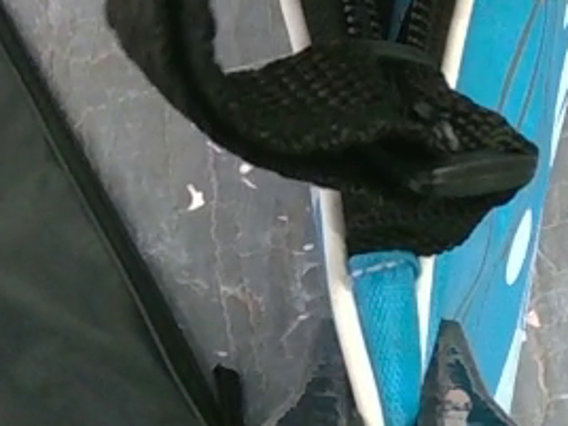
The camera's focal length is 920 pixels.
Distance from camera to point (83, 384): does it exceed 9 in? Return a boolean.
true
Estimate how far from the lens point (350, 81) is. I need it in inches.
About 4.1 in from the camera.
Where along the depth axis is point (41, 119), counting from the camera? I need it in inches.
That's 15.5 in.
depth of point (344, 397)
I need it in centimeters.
Around 10.7 cm.
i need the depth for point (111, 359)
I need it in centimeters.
I'd say 35.5 cm.
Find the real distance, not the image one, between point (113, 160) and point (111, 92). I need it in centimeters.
Estimated: 3.0 cm.
